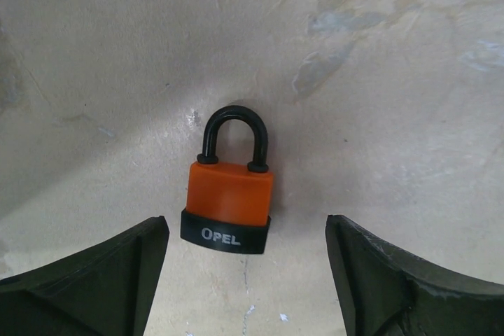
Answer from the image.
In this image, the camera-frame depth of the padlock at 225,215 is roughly 6 in.
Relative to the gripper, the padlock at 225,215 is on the left.
